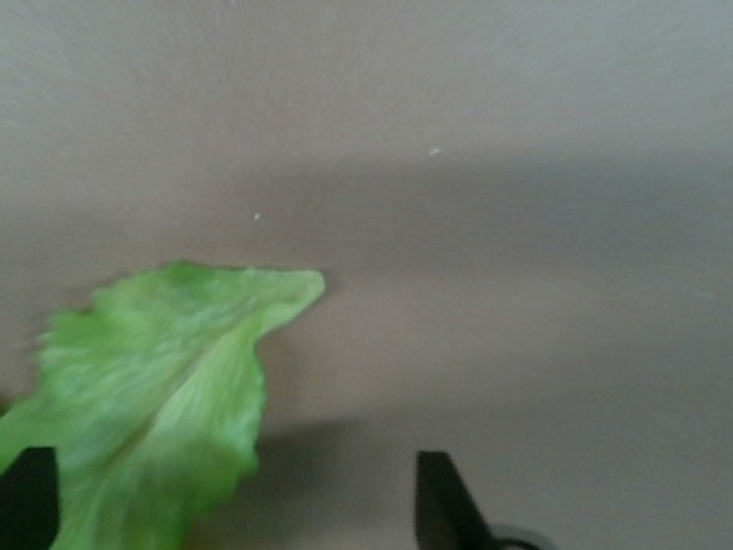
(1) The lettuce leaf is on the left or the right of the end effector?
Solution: Left
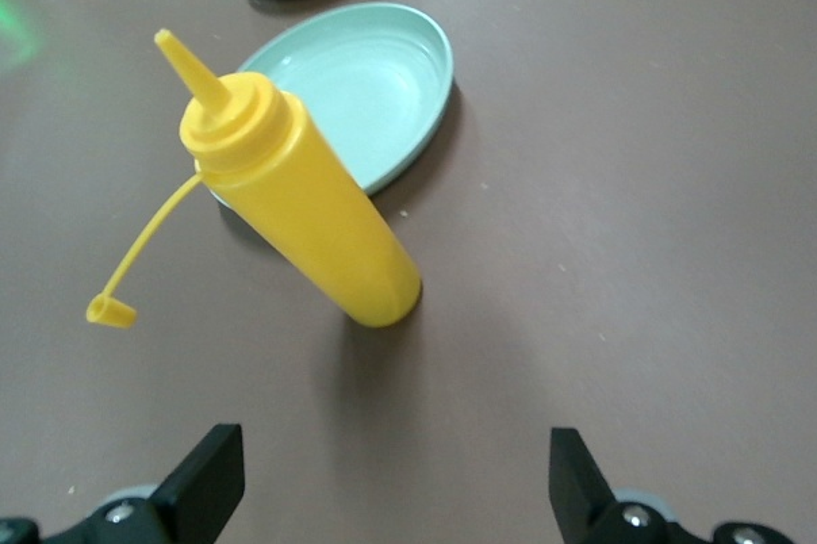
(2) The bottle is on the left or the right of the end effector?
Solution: Left
